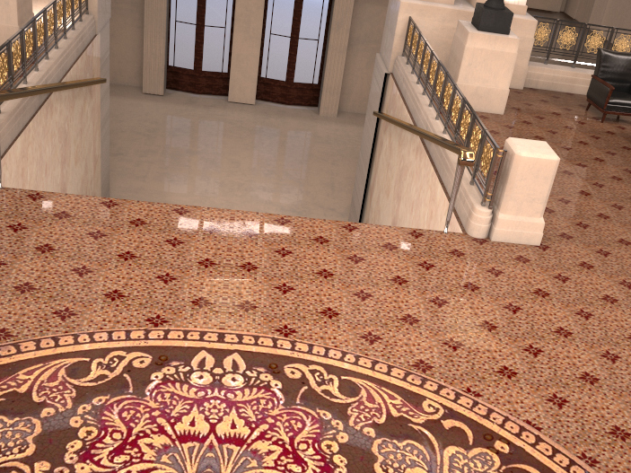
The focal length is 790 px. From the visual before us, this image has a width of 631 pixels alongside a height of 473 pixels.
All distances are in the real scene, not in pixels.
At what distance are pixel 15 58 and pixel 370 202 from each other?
5.67 meters

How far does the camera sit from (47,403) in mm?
4268

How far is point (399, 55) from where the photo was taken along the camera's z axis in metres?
11.1

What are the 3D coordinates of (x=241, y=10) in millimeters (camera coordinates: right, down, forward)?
(-1597, -4867, 17500)

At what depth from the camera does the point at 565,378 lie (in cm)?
509

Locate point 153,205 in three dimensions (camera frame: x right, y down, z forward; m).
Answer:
(-1.32, -0.25, 6.54)

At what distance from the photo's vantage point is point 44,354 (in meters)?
4.64

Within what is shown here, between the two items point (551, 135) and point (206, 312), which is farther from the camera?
point (551, 135)

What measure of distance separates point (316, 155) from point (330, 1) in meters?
3.90

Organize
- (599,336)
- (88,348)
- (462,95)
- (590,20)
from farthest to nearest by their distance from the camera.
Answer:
(590,20) → (462,95) → (599,336) → (88,348)

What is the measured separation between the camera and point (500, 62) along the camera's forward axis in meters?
9.89

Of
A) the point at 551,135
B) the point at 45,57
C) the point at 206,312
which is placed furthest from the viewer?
the point at 551,135

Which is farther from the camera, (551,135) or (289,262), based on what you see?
(551,135)

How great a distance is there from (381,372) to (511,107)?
6.57m

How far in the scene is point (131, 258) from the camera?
18.8 ft

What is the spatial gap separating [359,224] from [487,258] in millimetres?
1111

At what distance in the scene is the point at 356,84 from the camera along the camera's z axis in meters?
18.8

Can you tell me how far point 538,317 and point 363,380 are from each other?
65.4 inches

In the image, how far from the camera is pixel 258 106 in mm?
18512

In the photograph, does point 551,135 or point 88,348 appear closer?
point 88,348

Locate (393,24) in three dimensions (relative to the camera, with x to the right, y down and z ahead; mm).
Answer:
(1093, -2938, 11178)

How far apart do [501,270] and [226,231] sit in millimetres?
2224

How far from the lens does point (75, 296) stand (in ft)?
17.1
